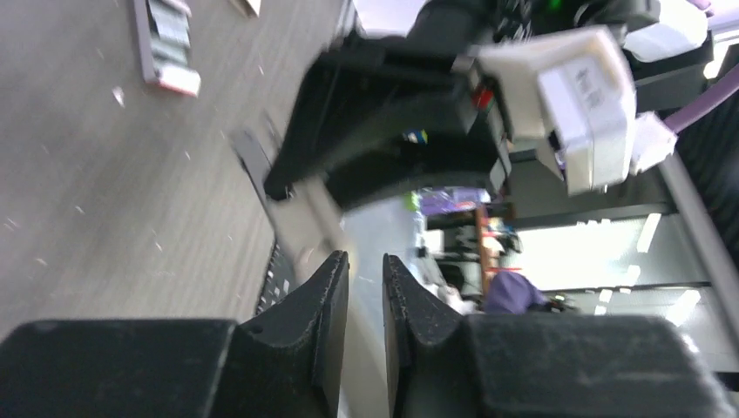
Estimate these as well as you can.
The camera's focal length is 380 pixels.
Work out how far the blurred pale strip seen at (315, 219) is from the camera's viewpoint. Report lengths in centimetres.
Roughly 19.8 cm from the viewpoint.
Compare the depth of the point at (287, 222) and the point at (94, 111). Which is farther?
The point at (94, 111) is further away.
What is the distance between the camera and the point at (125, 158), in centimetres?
The depth is 24.8 cm.
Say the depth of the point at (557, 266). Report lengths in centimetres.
I'd estimate 417.6 cm.
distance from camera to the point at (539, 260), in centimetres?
The depth is 424.1 cm.
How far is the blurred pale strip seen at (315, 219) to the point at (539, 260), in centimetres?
Just about 452.5 cm.
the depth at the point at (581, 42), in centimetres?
Somewhere near 14.2 cm.
